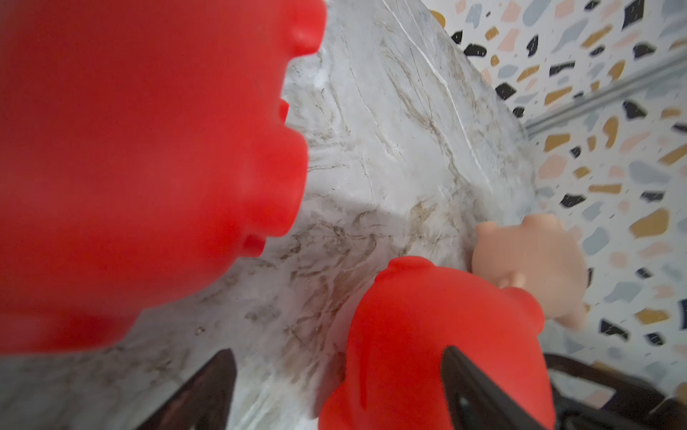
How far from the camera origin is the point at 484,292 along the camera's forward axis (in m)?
0.136

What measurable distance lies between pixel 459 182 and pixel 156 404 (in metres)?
0.356

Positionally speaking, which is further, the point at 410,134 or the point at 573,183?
the point at 573,183

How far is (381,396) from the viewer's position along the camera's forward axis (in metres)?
0.114

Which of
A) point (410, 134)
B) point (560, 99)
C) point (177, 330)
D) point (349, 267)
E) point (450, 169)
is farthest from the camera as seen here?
point (560, 99)

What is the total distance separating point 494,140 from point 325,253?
0.447m

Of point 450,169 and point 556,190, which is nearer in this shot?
point 450,169

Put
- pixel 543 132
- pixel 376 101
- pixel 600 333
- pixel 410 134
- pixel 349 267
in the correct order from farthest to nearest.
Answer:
1. pixel 543 132
2. pixel 600 333
3. pixel 410 134
4. pixel 376 101
5. pixel 349 267

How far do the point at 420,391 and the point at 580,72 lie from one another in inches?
28.52

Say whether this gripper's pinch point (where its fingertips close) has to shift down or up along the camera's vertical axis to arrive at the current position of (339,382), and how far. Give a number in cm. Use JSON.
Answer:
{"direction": "down", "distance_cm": 4.8}

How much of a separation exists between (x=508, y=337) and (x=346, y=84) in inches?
8.42

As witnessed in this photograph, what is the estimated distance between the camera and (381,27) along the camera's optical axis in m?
0.278

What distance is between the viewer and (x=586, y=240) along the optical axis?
546 mm

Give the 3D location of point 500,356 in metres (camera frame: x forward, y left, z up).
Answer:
(0.109, -0.073, -0.056)

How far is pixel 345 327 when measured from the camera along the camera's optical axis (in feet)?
0.563

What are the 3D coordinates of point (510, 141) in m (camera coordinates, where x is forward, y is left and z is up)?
(0.517, -0.366, 0.164)

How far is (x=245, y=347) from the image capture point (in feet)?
0.426

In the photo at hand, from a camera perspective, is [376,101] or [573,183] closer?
[376,101]

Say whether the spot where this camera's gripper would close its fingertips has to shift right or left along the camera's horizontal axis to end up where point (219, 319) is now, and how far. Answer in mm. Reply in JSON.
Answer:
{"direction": "left", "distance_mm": 62}

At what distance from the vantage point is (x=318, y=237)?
17.2 centimetres

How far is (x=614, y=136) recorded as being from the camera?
1.774ft

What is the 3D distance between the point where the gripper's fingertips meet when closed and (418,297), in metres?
0.056

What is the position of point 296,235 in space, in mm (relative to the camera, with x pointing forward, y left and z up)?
(160, 29, -8)

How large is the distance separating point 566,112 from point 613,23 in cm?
19.8

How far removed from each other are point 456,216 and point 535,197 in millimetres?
409

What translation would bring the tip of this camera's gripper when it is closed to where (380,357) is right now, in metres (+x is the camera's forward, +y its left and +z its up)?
(0.026, -0.021, -0.013)

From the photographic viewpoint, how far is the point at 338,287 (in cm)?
17.4
